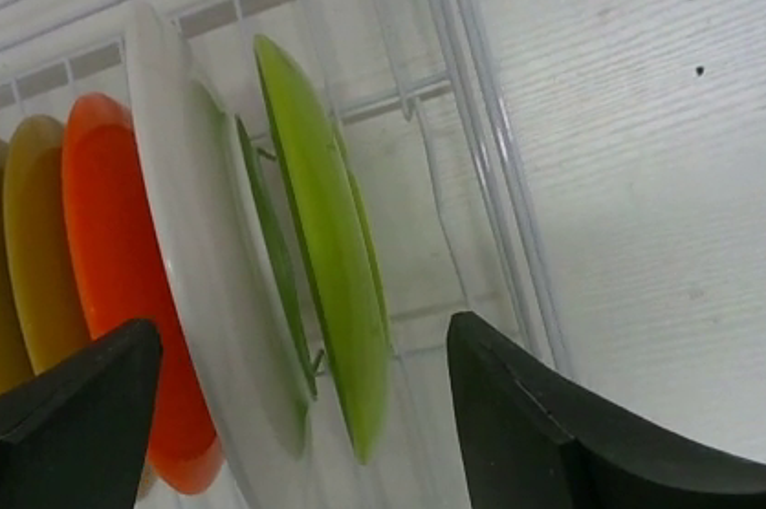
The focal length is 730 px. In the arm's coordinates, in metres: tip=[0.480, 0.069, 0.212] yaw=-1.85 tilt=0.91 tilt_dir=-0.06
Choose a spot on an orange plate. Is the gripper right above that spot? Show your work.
Orange plate: at (118, 266)
Spot straight below the gripper: (354, 308)
Offset right in the image ≈ -0.064 m
Offset up in the image ≈ 0.012 m
Image right, in the arm's axes = (cos(yaw), sin(yaw)) = (cos(-1.85), sin(-1.85)) = (-0.276, -0.961)
Image up, in the arm's axes = (-sin(yaw), cos(yaw)) = (0.961, -0.276)
Move = offset right * image right + offset up * image up = -0.064 * (-0.276, -0.961) + 0.012 * (0.961, -0.276) = (0.029, 0.058) m
New position = tip + move = (0.480, 0.069) + (0.029, 0.058) = (0.509, 0.127) m
Length of the move = sqrt(0.029^2 + 0.058^2) = 0.065 m
Lined up (within 0.02 m)? 0.065 >= 0.02, so no
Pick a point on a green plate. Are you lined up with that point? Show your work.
Green plate: at (327, 216)
Spot straight below the gripper: (354, 308)
Offset right in the image ≈ -0.006 m
Offset up in the image ≈ 0.024 m
Image right, in the arm's axes = (cos(yaw), sin(yaw)) = (cos(-1.85), sin(-1.85)) = (-0.276, -0.961)
Image up, in the arm's axes = (-sin(yaw), cos(yaw)) = (0.961, -0.276)
Move = offset right * image right + offset up * image up = -0.006 * (-0.276, -0.961) + 0.024 * (0.961, -0.276) = (0.025, -0.001) m
New position = tip + move = (0.480, 0.069) + (0.025, -0.001) = (0.505, 0.068) m
Length of the move = sqrt(0.025^2 + (-0.001)^2) = 0.025 m
Lined up (within 0.02 m)? 0.025 >= 0.02, so no
